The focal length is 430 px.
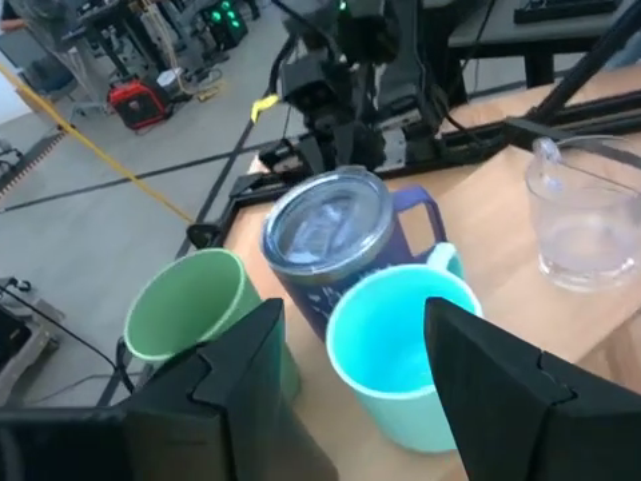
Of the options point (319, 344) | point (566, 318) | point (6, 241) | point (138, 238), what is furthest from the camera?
point (6, 241)

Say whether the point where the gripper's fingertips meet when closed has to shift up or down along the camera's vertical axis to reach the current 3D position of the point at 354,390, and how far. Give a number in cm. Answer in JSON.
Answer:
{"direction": "down", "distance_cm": 5.9}

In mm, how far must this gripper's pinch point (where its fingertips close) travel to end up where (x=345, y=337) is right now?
156

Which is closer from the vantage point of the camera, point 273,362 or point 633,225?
point 273,362

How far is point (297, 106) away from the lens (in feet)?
1.388

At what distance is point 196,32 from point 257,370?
590.6 centimetres

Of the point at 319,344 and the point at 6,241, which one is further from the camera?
the point at 6,241

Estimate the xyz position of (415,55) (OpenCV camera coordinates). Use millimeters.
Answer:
(128, -247, 579)

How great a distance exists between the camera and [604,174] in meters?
0.290

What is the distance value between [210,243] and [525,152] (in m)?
0.546

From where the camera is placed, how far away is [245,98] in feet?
12.930

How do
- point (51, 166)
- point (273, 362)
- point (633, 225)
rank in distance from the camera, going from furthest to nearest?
point (51, 166) → point (633, 225) → point (273, 362)

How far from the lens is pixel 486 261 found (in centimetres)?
36.0

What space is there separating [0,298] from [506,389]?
311.5 centimetres

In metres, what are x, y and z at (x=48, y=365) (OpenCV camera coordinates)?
(-1.401, 0.644, 2.191)

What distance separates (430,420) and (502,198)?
246mm

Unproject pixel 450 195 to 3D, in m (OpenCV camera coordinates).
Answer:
(0.130, -0.044, 0.432)

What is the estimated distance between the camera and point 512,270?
0.344 m

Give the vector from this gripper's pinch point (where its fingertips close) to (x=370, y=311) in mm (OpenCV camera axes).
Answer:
(22, 25, 165)

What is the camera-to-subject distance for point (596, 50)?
541 millimetres

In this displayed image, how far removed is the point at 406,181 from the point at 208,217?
2.178 m

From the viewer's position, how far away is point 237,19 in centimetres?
536.4

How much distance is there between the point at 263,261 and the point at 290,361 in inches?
15.64

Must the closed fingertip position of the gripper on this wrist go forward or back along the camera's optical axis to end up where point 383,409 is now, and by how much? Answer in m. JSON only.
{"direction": "forward", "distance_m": 0.120}

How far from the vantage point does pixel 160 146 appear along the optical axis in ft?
12.745

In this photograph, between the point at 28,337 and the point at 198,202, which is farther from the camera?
the point at 198,202

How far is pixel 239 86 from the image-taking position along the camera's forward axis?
13.938ft
